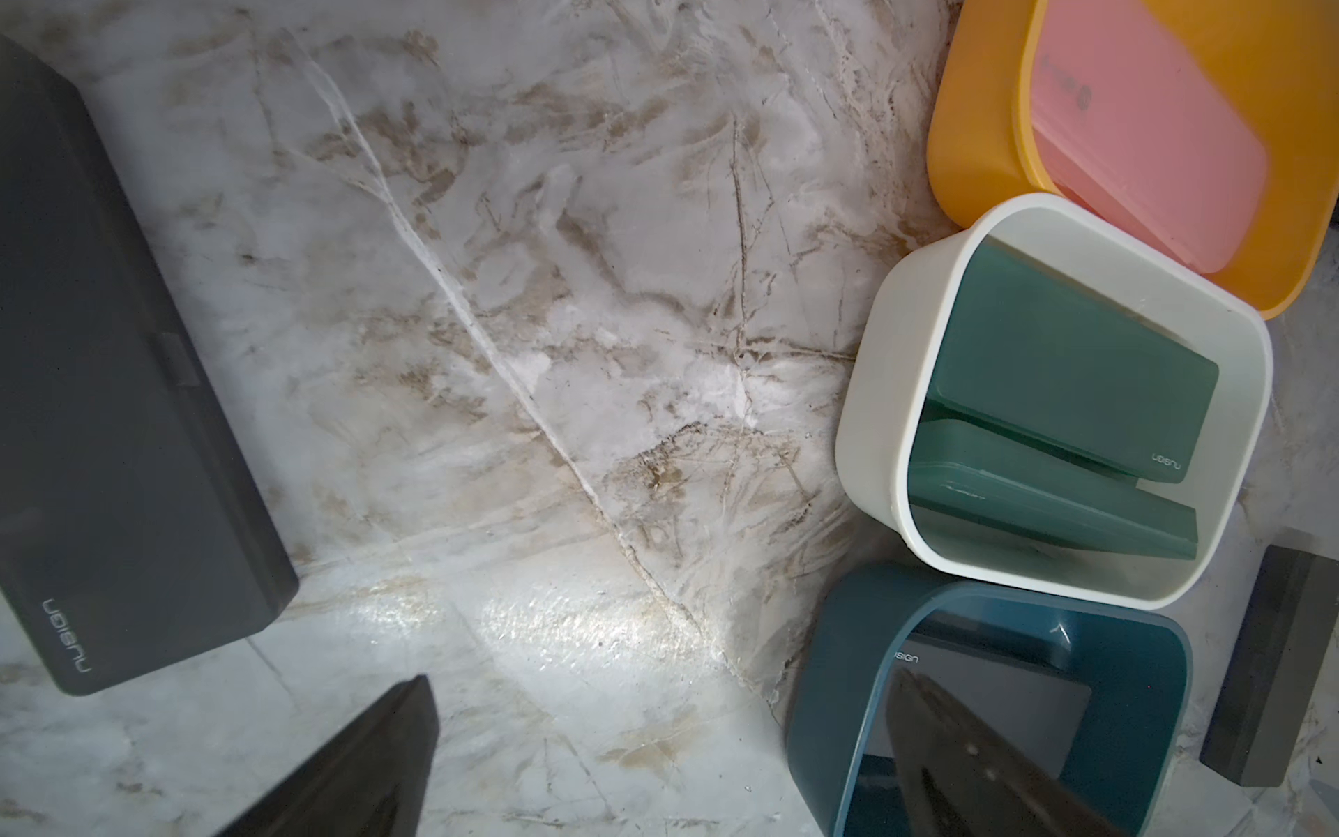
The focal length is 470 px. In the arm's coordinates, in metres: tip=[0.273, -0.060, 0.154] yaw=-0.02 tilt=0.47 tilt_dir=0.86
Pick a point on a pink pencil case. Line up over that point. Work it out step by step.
Pink pencil case: pixel (1151, 152)
Going straight down, the gripper lands at: (572, 512)
Gap right in the picture ≈ 0.299 m
Gap up in the picture ≈ 0.170 m
Picture right, in the arm's axes = (cos(yaw), sin(yaw)) = (cos(-0.02), sin(-0.02)) = (1.000, -0.020)
Picture up, in the arm's axes = (-sin(yaw), cos(yaw)) = (0.020, 1.000)
Move = gap right × picture right + gap up × picture up = 0.299 × (1.000, -0.020) + 0.170 × (0.020, 1.000) = (0.302, 0.164) m
New position = tip + move = (0.273, -0.060) + (0.302, 0.164) = (0.575, 0.104) m
Distance to move = √(0.302² + 0.164²) = 0.344 m
Lined up to begin with (within 0.02 m)? 0.344 ≥ 0.02, so no
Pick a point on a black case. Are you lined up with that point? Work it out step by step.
Black case: pixel (146, 568)
Going straight down, the gripper lands at: (572, 512)
Gap right in the picture ≈ -0.151 m
Gap up in the picture ≈ 0.001 m
Picture right, in the arm's axes = (cos(yaw), sin(yaw)) = (cos(-0.02), sin(-0.02)) = (1.000, -0.020)
Picture up, in the arm's axes = (-sin(yaw), cos(yaw)) = (0.020, 1.000)
Move = gap right × picture right + gap up × picture up = -0.151 × (1.000, -0.020) + 0.001 × (0.020, 1.000) = (-0.151, 0.004) m
New position = tip + move = (0.273, -0.060) + (-0.151, 0.004) = (0.122, -0.056) m
Distance to move = √((-0.151)² + 0.004²) = 0.151 m
Lined up (within 0.02 m)? 0.151 ≥ 0.02, so no
